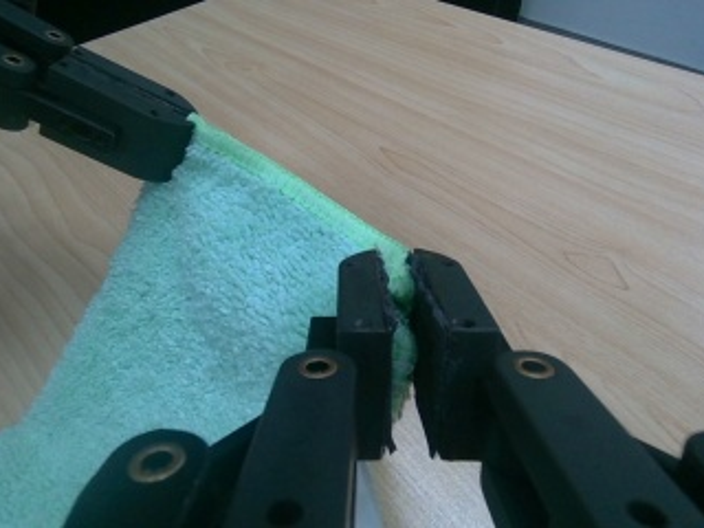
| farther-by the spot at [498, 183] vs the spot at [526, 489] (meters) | 0.201 |
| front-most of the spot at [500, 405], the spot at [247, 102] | spot at [500, 405] |
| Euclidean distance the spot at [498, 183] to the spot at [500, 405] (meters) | 0.215 |
